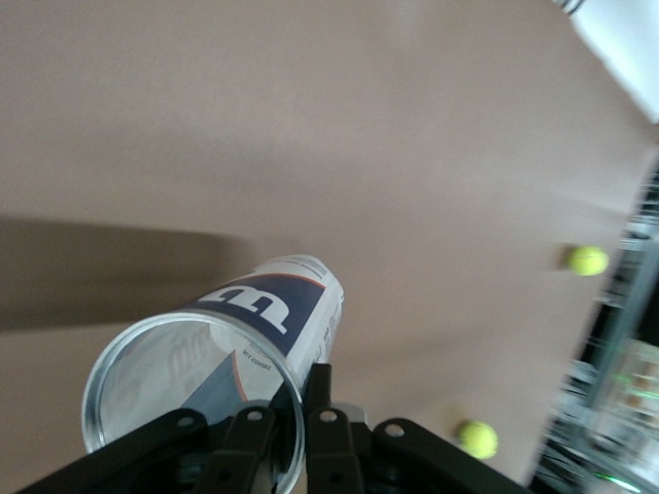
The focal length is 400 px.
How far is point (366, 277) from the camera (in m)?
0.483
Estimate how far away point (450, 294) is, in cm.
62.6
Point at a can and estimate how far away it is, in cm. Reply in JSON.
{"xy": [216, 354], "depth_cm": 19.9}
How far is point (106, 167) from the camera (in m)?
0.273
